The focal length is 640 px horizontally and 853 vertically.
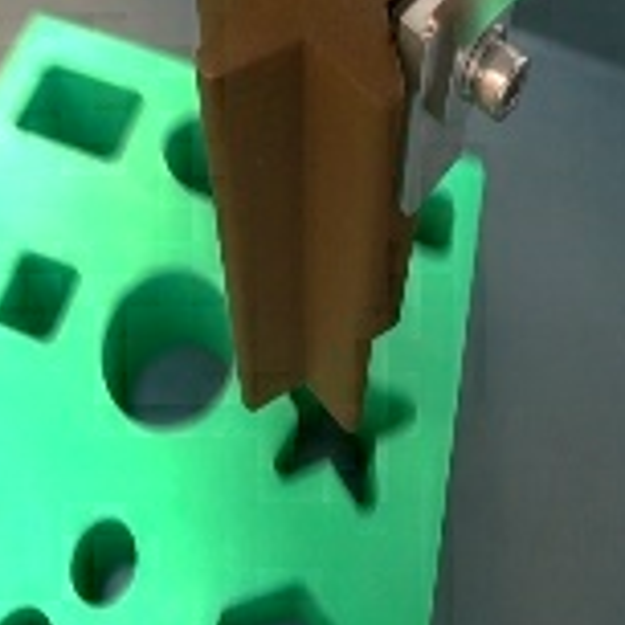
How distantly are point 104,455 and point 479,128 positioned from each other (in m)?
0.251

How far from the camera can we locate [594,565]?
280 mm

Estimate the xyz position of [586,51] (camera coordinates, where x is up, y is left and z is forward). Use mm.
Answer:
(125, -174, 394)

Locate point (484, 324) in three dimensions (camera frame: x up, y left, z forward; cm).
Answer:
(-0.4, -8.6, 32.1)

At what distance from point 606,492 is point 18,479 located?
0.245m

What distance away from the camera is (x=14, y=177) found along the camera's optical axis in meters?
0.274

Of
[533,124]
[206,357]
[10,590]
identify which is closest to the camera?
[10,590]

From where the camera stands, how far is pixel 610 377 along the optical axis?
315mm

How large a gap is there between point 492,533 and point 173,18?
286mm

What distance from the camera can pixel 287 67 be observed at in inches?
4.52

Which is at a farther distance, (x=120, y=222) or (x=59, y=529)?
(x=120, y=222)

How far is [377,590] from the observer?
221 millimetres

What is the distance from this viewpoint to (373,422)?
0.267 metres

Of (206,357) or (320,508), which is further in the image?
(206,357)

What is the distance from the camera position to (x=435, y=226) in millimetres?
301

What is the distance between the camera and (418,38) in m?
0.105

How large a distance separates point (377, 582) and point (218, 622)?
0.054 meters

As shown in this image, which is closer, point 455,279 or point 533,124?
point 455,279

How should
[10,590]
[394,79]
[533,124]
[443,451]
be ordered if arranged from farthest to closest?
1. [533,124]
2. [443,451]
3. [10,590]
4. [394,79]

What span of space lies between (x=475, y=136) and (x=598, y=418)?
0.136 metres

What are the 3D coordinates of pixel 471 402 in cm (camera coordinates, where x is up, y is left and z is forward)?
(-3.1, -7.5, 30.4)

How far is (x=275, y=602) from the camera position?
232mm

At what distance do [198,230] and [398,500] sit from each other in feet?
0.381
